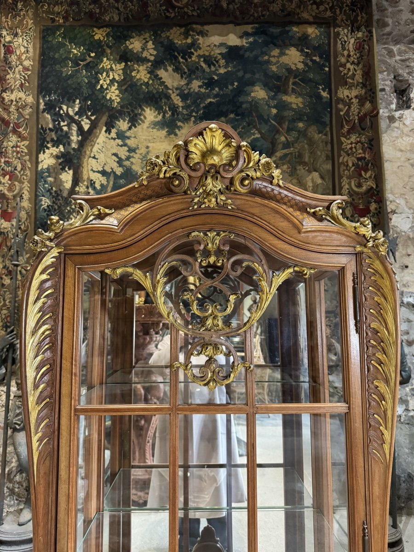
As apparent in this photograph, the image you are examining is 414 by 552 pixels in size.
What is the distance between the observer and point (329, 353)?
3.21 feet

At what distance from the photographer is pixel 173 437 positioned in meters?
0.94

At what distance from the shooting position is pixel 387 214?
5.31 feet

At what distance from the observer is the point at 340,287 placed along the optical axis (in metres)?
0.95

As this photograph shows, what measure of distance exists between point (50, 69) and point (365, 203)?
1.49 metres

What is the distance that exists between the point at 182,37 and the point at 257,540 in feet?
6.17

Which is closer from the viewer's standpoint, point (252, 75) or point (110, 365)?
point (110, 365)

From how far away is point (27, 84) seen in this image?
5.56 feet

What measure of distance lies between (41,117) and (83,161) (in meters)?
0.27

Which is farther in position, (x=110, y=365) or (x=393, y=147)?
(x=393, y=147)

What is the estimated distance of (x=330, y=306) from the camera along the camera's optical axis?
0.97 meters

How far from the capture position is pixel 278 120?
169 centimetres

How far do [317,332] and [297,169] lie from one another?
92 centimetres

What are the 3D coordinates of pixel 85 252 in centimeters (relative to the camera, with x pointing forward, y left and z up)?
(94, 29, 6)

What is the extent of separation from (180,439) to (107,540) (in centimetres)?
32

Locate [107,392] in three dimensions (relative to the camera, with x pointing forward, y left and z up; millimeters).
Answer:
(976, 250, -294)

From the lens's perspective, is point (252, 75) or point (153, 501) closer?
point (153, 501)

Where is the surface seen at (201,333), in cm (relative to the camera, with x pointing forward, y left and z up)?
(95, 1, -14)

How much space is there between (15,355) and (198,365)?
3.06 feet

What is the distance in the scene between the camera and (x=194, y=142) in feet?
2.96

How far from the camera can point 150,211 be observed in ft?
3.08
